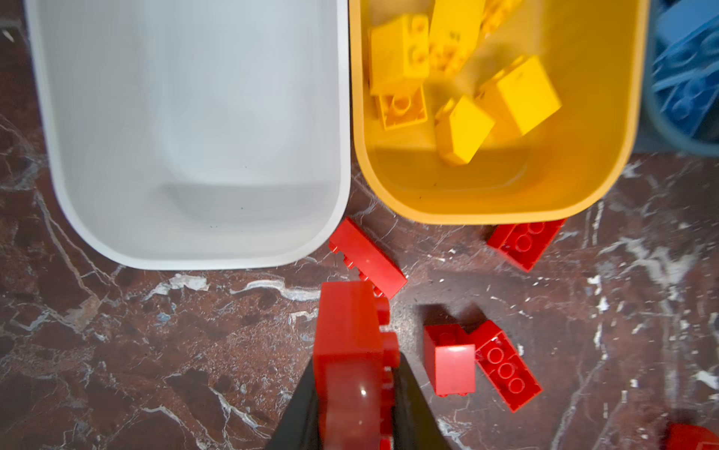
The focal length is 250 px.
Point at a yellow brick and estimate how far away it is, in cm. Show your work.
Position in the image: (463, 127)
Opposite edges: (436, 114), (480, 145)
Size in the image = sqrt((480 - 436)^2 + (145 - 114)^2) = 54 px
Physical size: about 3.8 cm
Depth = focal length * physical size / size in the image = 250 * 3.8 / 54 = 17.6 cm
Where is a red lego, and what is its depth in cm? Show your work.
Position in the image: (363, 254)
Opposite edges: (358, 268), (378, 248)
Size in the image = sqrt((378 - 358)^2 + (268 - 248)^2) = 28 px
Physical size: about 2.0 cm
Depth = focal length * physical size / size in the image = 250 * 2.0 / 28 = 17.9 cm
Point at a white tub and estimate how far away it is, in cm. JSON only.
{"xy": [196, 96], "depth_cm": 19.5}
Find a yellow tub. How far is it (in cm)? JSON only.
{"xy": [535, 180], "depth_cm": 19.5}
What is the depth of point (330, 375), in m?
0.066
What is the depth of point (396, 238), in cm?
21.6
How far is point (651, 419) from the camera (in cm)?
24.3
